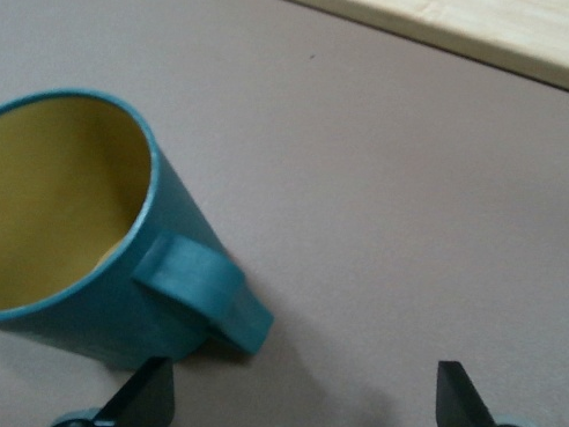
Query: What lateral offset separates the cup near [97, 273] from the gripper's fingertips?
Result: 5.3 cm left, more or less.
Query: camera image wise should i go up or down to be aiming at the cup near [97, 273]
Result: Up, in the image.
